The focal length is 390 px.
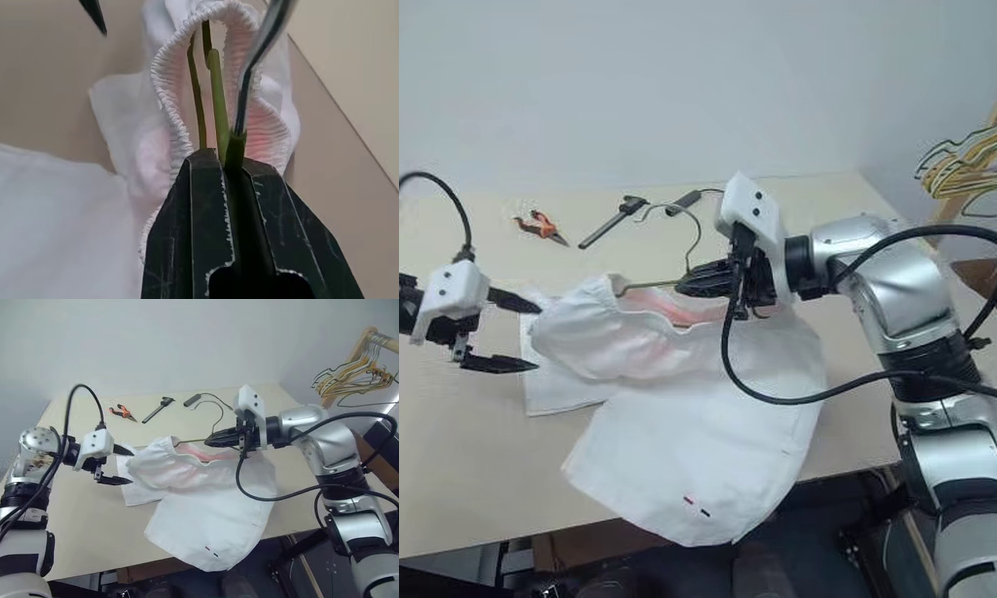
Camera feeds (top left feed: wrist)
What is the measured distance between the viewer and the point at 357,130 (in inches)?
14.78

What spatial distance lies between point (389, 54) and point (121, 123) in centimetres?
31.3

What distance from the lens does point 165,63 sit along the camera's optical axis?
0.131 m

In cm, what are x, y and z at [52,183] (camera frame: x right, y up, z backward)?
(-12.6, -2.9, -32.9)

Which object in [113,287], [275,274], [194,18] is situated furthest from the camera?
[113,287]

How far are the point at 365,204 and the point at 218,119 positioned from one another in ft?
0.938

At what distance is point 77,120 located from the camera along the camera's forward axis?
0.365 meters

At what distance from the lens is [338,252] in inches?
2.46

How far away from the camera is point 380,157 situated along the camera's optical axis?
0.361 metres

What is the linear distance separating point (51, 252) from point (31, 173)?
0.247 ft

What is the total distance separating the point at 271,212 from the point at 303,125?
0.324 metres

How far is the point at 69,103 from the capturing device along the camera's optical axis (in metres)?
0.374

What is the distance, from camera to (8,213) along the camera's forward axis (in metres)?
0.308

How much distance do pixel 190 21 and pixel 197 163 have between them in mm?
62

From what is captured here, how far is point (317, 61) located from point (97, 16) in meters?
0.241

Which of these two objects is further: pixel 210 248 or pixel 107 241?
pixel 107 241

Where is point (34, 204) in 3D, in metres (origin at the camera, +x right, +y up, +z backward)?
(-0.136, -0.046, -0.316)

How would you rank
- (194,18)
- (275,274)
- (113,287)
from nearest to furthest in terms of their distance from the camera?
(275,274) < (194,18) < (113,287)

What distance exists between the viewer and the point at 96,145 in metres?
0.353

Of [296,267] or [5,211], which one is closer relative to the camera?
[296,267]

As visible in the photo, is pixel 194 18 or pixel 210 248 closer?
pixel 210 248

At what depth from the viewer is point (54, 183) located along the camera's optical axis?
0.329 m

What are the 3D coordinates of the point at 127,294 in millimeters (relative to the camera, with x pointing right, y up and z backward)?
(-52, -106, -283)
